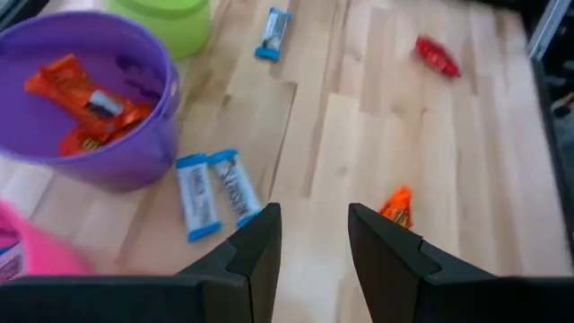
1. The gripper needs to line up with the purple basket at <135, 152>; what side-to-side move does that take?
13.7 centimetres to the left
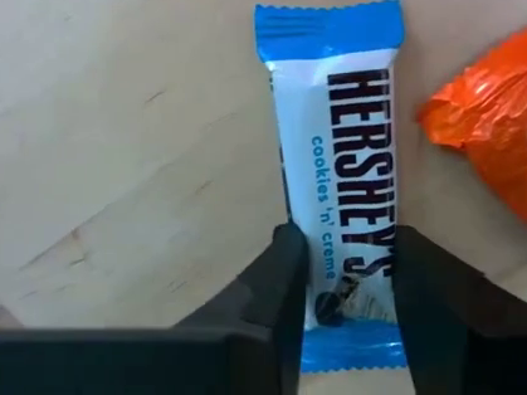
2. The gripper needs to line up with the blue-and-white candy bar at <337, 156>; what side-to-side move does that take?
0.4 centimetres to the left
